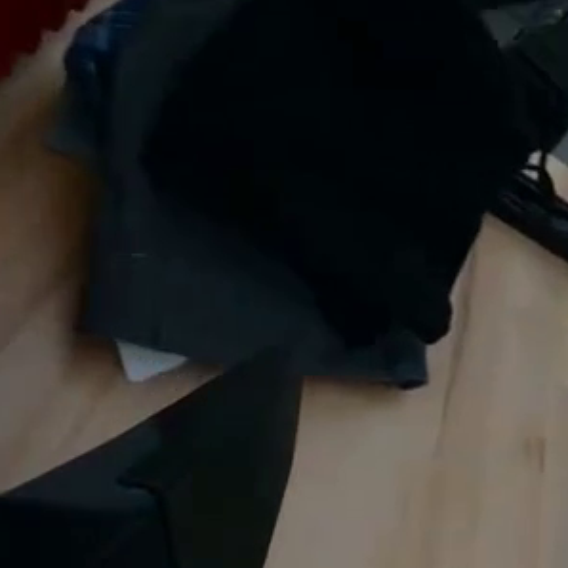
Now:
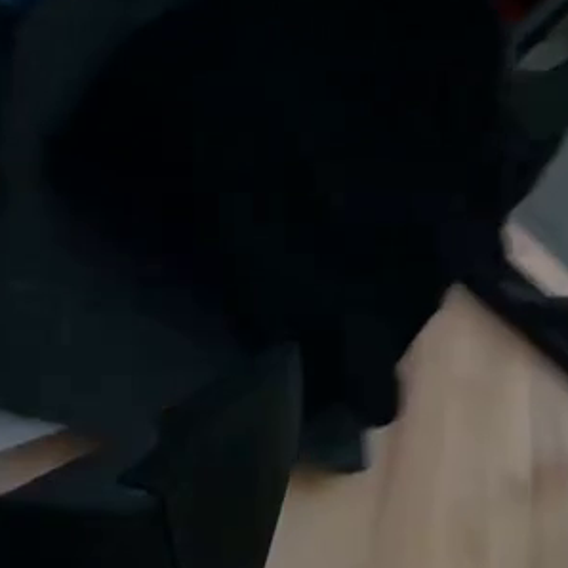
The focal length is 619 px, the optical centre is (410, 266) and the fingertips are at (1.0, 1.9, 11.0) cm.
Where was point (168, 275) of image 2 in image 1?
[250, 237]
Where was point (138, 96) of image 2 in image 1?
[205, 103]
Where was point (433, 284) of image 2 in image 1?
[465, 224]
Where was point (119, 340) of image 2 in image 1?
[221, 290]
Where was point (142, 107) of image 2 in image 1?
[210, 111]
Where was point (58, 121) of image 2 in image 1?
[151, 131]
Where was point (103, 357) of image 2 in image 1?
[211, 304]
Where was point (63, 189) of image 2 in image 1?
[164, 181]
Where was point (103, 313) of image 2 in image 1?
[207, 271]
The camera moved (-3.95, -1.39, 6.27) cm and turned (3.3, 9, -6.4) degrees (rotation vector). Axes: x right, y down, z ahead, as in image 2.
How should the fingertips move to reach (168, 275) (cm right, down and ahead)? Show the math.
In image 1: (250, 237)
Lens distortion: small
Without the rotation = (250, 237) rotated by (-3.3, -9, 6.4) degrees = (144, 248)
Shift in y = 248 - 275 = -27 px
Pixels from centre = 248 - 266 = -18 px
Depth = (focal length * move down - pixels from centre * move ahead) / shift = (619 * (-1.39) - (-18) * 6.27) / (-27) = (-860.41 - (-112.86)) / (-27) = -747.55 / (-27) = 27.7 cm
Right of the camera = (x - centre x) * depth / focal length = (168 - 410) * 27.7 / 619 = -10.8 cm
Down from the camera = (y - centre y) * depth / focal length = (275 - 266) * 27.7 / 619 = 0.4 cm
Offset = (right, down, depth) - fingertips = (-10.8, 0.4, 27.7) - (1.0, 1.9, 11.0) = (-11.8, -1.5, 16.7) cm
Would the fingertips close on that exact spot? no
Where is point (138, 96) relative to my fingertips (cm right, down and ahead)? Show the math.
In image 1: (205, 103)
Lens distortion: small
Without the rotation = (205, 103) rotated by (-3.3, -9, 6.4) degrees = (114, 103)
Shift in x = 114 - 138 = -24 px
Pixels from centre = 114 - 410 = -296 px
Depth = (focal length * move right - pixels from centre * move ahead) / shift = (619 * (-3.95) - (-296) * 6.27) / (-24) = (-2445.05 - (-1855.92)) / (-24) = -589.13 / (-24) = 24.5 cm
Right of the camera = (x - centre x) * depth / focal length = (138 - 410) * 24.5 / 619 = -10.8 cm
Down from the camera = (y - centre y) * depth / focal length = (96 - 266) * 24.5 / 619 = -6.7 cm
Offset = (right, down, depth) - fingertips = (-10.8, -6.7, 24.5) - (1.0, 1.9, 11.0) = (-11.8, -8.6, 13.5) cm
Would the fingertips close on that exact spot? no
